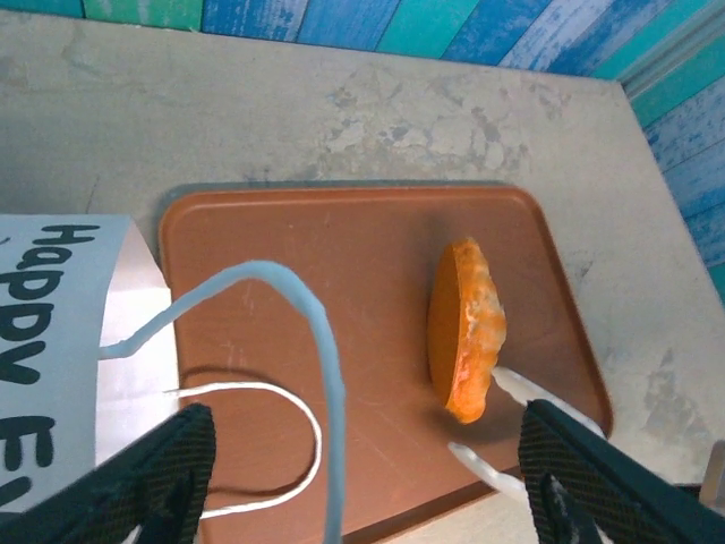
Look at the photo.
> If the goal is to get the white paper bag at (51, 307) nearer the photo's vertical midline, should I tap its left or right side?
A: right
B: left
B
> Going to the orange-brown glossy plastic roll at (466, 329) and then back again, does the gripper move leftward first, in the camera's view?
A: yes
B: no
B
